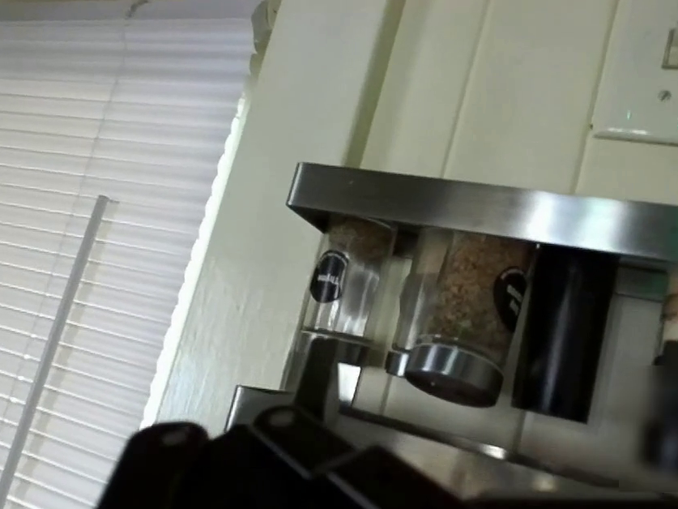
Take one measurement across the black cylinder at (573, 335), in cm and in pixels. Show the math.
True span ≈ 3.7 cm
Edge pixels: (525, 327), (602, 340)
Span in the image = √((602 − 525)² + (340 − 327)²) = 78 px
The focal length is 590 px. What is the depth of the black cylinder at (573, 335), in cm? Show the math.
Depth = focal length × true span / span in the image = 590 × 3.7 / 78 = 28.0 cm
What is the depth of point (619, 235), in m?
0.263
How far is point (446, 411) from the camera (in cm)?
35.4
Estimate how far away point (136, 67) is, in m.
0.633
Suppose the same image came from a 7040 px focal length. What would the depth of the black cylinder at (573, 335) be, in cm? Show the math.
Depth = focal length × true span / span in the image = 7040 × 3.7 / 78 = 333.9 cm
